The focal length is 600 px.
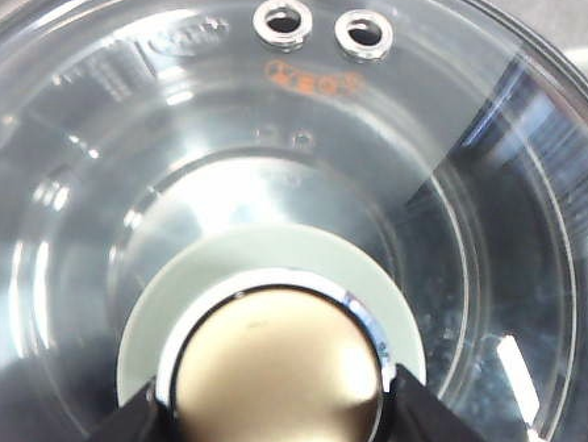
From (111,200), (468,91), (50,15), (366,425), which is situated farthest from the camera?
(111,200)

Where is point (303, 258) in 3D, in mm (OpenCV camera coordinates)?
(2, 9, 137)

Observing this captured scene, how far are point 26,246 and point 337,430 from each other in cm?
16.2

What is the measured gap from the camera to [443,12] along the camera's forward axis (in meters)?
0.181

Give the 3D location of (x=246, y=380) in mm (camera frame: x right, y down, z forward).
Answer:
(-9, 30, 111)

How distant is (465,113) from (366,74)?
0.120ft

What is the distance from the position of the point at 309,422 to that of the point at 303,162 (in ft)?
0.559

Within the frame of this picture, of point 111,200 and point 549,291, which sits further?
point 111,200

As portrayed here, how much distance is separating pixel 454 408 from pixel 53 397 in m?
0.162

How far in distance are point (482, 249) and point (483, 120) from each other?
6.5 cm

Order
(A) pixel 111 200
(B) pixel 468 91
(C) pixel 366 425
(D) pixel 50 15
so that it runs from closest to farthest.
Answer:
(C) pixel 366 425
(D) pixel 50 15
(B) pixel 468 91
(A) pixel 111 200

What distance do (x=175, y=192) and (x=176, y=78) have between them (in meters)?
0.080

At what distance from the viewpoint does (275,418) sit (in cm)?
10.5

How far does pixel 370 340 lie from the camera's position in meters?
0.116

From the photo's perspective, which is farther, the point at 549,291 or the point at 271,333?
the point at 549,291

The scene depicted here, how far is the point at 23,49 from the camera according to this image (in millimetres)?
172

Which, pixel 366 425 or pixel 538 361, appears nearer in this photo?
pixel 366 425

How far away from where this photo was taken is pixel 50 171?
0.689 feet

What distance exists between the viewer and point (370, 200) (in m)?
0.266

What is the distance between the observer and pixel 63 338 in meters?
0.252

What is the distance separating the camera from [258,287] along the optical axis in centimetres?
11.7

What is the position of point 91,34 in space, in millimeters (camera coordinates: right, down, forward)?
(-59, -54, 177)

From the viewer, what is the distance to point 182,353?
114mm
